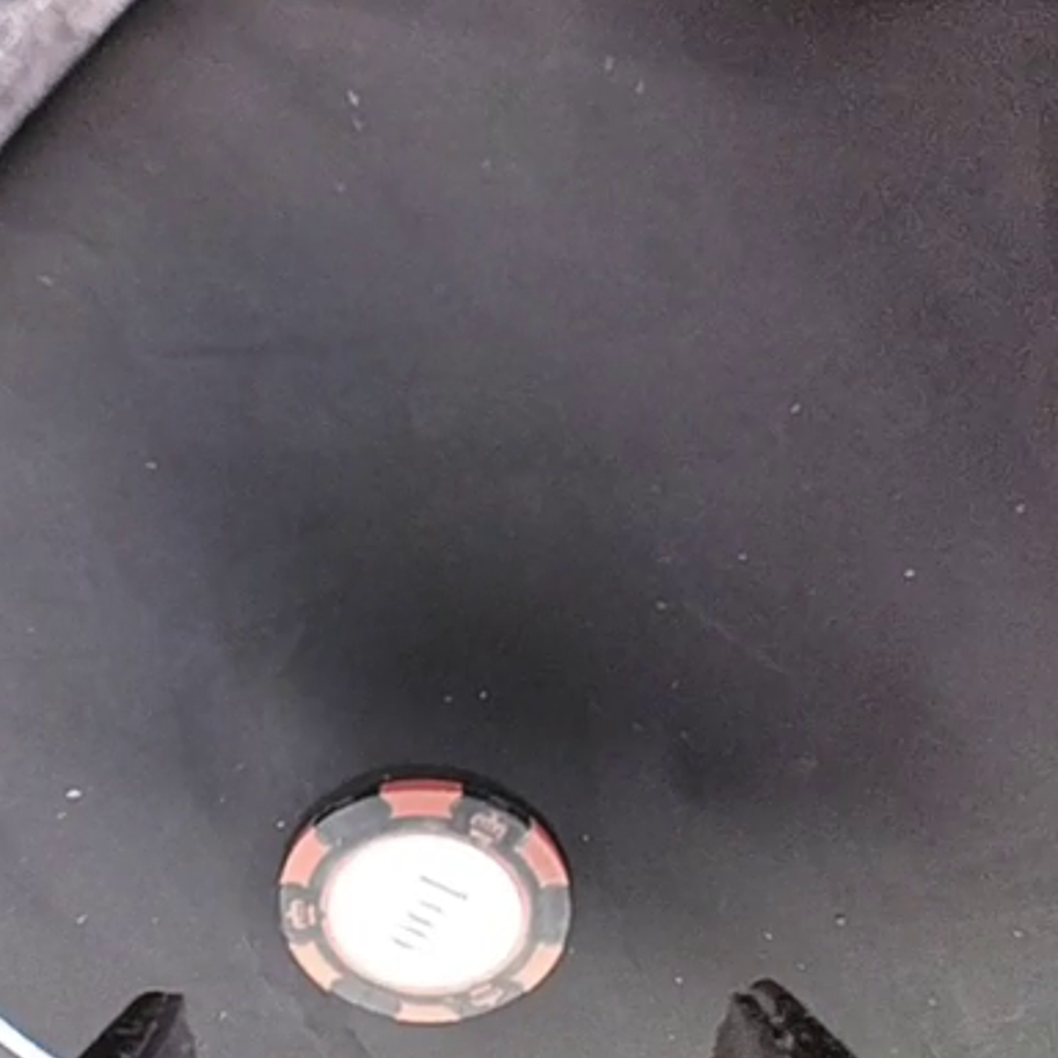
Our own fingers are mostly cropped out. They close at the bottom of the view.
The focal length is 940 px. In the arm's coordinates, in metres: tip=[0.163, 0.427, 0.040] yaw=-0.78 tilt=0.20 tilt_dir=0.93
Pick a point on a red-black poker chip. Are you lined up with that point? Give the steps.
Red-black poker chip: at (425, 891)
Going straight down, the gripper lands at: (462, 902)
Error right in the image ≈ -0.004 m
Error up in the image ≈ 0.001 m
Image right, in the arm's axes = (cos(yaw), sin(yaw)) = (cos(-0.78), sin(-0.78)) = (0.711, -0.703)
Image up, in the arm's axes = (-sin(yaw), cos(yaw)) = (0.703, 0.711)
Move = error right × image right + error up × image up = -0.004 × (0.711, -0.703) + 0.001 × (0.703, 0.711) = (-0.002, 0.004) m
New position = tip + move = (0.163, 0.427) + (-0.002, 0.004) = (0.161, 0.431) m
Length of the move = √((-0.002)² + 0.004²) = 0.004 m
Lined up (within 0.02 m)? 0.004 < 0.02, so yes
